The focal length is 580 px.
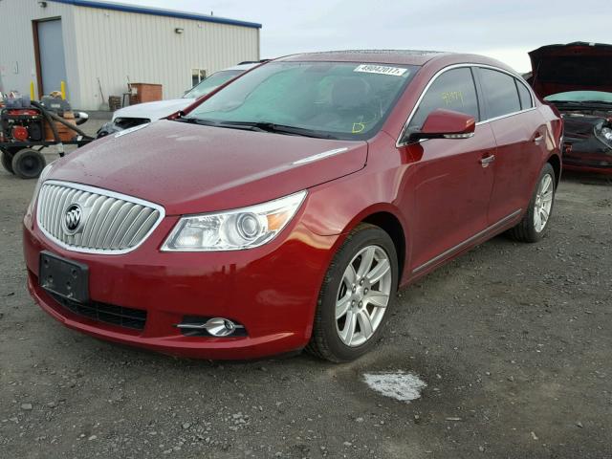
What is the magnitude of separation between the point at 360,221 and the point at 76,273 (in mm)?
1332

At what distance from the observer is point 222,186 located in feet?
8.41

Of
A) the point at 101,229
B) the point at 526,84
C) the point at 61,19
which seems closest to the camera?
the point at 101,229

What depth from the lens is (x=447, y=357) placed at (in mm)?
3164

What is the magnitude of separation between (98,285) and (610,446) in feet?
7.45

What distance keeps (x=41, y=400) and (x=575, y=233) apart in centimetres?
503

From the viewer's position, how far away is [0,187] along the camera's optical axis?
763 centimetres

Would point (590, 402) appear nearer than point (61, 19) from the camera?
Yes

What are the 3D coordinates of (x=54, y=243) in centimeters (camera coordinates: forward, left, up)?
(274, 119, -7)

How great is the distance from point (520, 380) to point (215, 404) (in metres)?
1.53

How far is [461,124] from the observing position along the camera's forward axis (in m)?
3.16

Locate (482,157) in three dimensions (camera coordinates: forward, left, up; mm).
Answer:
(3900, -1182, 484)

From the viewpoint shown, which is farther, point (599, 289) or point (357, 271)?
point (599, 289)

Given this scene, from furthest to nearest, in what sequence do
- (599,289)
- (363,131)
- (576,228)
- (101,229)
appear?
1. (576,228)
2. (599,289)
3. (363,131)
4. (101,229)

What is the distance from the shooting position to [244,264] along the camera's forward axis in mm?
2436

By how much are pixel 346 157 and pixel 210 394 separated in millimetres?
1311

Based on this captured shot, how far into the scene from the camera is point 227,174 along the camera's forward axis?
8.76ft

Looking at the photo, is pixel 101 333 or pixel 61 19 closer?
pixel 101 333

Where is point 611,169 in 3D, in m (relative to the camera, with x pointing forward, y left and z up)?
(8.04, -4.22, 0.83)

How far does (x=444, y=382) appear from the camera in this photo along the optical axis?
289 cm

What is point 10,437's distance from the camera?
2.37 meters

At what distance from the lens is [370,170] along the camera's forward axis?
2959mm

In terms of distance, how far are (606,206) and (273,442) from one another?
20.2 ft
